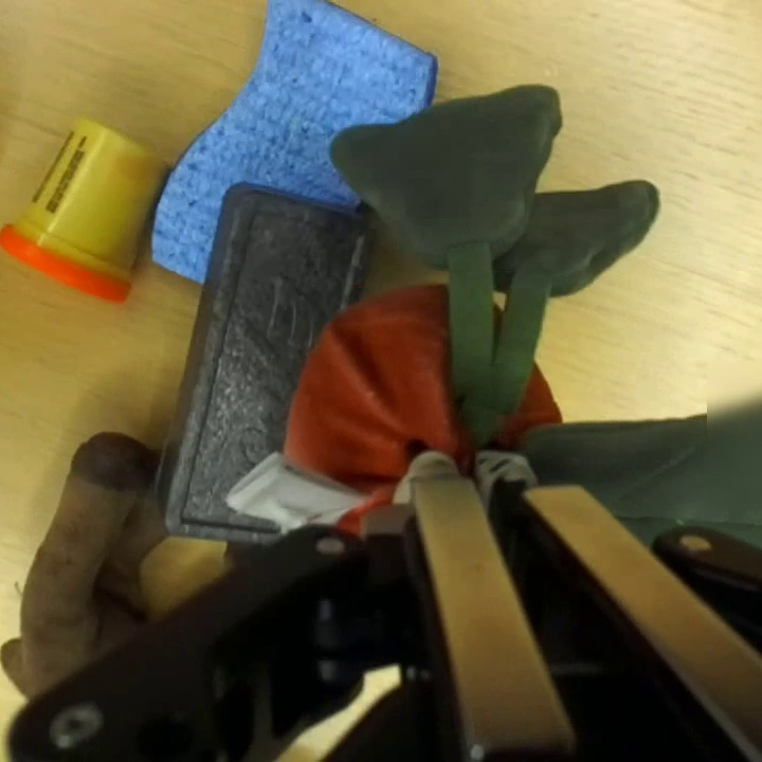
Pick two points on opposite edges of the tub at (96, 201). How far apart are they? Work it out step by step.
Real size ~ 5.7 cm
Opposite edges: (55, 279), (128, 138)
Apparent size = sqrt((128 - 55)**2 + (279 - 138)**2) = 159 px
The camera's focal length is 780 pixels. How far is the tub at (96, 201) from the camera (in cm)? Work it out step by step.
Depth = focal length * real size / apparent size = 780 * 5.7 / 159 = 28.0 cm
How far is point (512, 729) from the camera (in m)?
0.073
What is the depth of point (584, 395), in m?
0.311
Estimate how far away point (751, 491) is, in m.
0.157
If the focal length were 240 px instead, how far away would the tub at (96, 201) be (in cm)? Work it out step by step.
Depth = focal length * real size / apparent size = 240 * 5.7 / 159 = 8.6 cm
